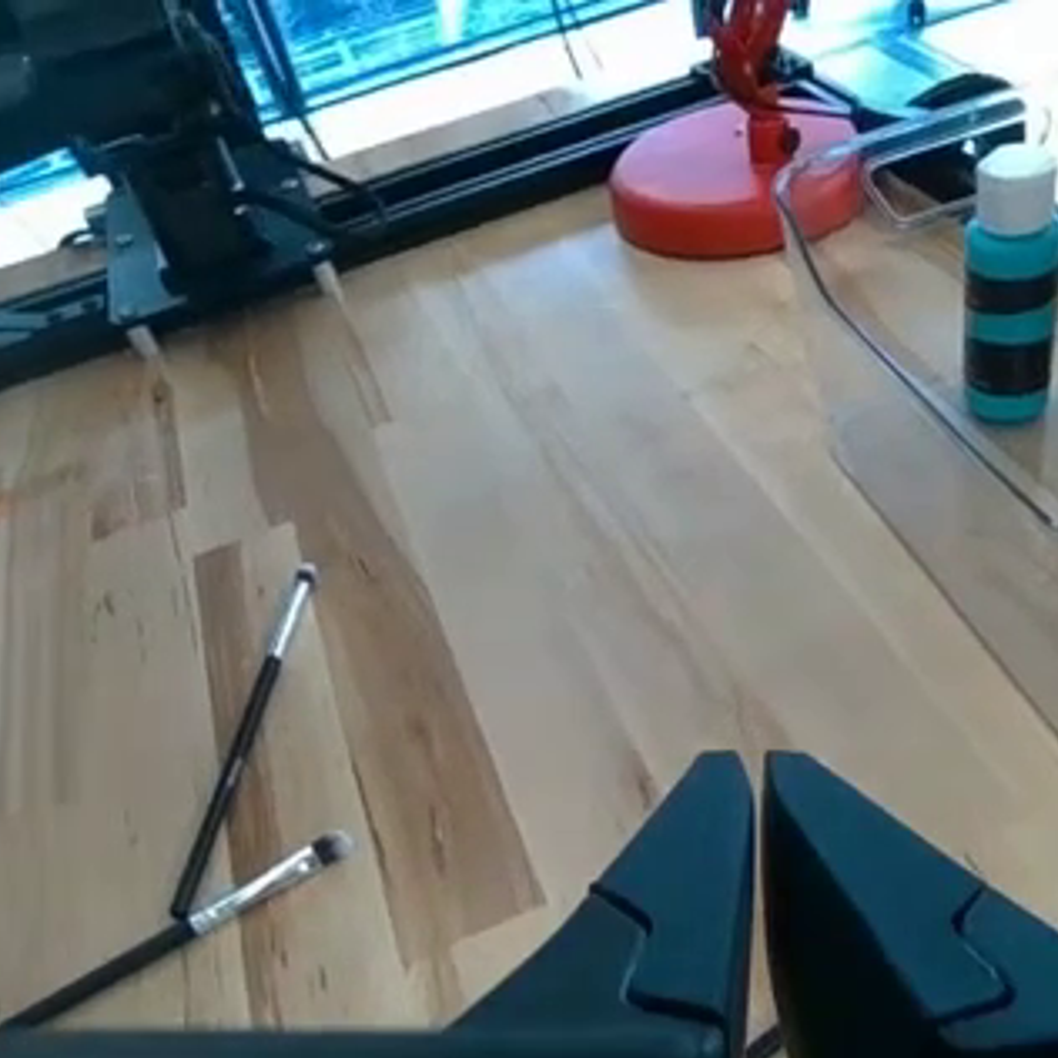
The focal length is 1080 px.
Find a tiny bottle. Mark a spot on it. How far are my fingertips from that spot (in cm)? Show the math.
Where the fingertips would meet: at (764, 792), depth ≈ 10.9 cm
Tiny bottle: at (1012, 239), depth ≈ 37.8 cm
Ahead = object depth - fingertip depth = 37.8 - 10.9 = 26.9 cm
Right of the fingertips ≈ 11.4 cm
Down from the fingertips ≈ -14.9 cm
Distance = sqrt(ahead^2 + right^2 + down^2) = sqrt(26.9^2 + 11.4^2 + (-14.9)^2) = 32.8 cm
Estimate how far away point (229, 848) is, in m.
0.345
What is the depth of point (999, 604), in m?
0.364
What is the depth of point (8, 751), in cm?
39.2
